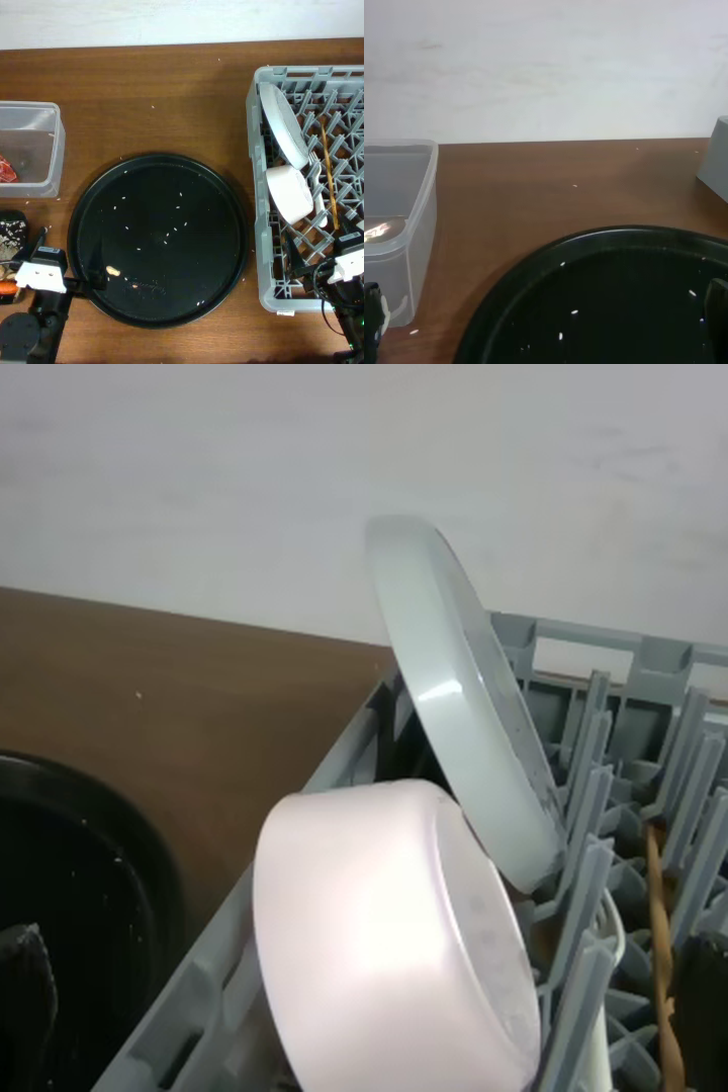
Along the tool's pointing axis, how far past the tip is the bowl seen at [390, 950]? Tell me briefly.
The approach depth from the fingertips to the bowl seen at [390, 950] is about 6.2 cm.

does the gripper's pointing line pass within 2.5 cm of the bowl seen at [390, 950]
nope

